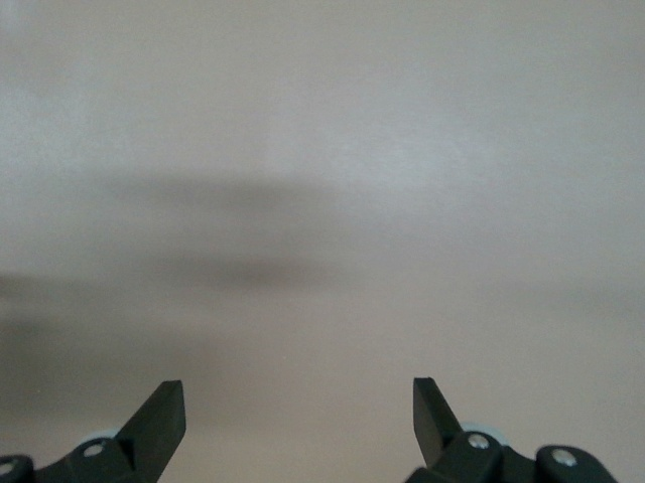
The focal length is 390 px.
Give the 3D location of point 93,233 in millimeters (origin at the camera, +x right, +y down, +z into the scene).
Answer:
(-268, -11, 447)

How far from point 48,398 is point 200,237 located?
0.286 metres

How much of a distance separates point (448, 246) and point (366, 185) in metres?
0.117

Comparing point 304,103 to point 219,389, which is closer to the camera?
point 304,103

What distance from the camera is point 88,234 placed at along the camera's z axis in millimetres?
447

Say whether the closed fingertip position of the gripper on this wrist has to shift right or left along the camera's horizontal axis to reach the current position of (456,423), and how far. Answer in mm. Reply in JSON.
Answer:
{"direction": "right", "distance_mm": 50}

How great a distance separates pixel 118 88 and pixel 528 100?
1.451 feet

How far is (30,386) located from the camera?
47.9cm

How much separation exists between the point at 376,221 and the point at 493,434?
30.5 cm

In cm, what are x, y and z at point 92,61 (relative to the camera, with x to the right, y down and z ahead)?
(-25.0, -19.5, 41.5)

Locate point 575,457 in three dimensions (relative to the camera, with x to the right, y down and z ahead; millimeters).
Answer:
(61, 52, 94)

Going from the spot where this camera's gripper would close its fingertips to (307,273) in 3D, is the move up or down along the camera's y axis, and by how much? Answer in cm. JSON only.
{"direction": "up", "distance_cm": 2.5}

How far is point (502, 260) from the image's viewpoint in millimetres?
445

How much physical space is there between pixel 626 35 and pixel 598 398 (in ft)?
1.355

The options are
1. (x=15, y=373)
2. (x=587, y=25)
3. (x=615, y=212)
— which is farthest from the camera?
(x=15, y=373)

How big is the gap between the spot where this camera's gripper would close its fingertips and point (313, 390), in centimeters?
33.6

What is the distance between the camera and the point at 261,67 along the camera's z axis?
41.3 cm

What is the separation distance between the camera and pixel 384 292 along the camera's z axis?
1.489 feet

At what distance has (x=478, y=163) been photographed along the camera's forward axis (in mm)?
426

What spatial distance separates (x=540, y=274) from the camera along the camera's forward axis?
446 millimetres

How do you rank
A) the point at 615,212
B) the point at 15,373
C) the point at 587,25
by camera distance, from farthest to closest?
the point at 15,373
the point at 615,212
the point at 587,25

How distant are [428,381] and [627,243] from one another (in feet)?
1.402

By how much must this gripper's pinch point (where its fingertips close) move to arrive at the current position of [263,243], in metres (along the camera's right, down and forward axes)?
(-0.059, -0.060, 0.282)

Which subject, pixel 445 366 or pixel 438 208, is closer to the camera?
pixel 438 208

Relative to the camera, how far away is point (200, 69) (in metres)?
0.414

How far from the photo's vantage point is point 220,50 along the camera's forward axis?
0.411 meters
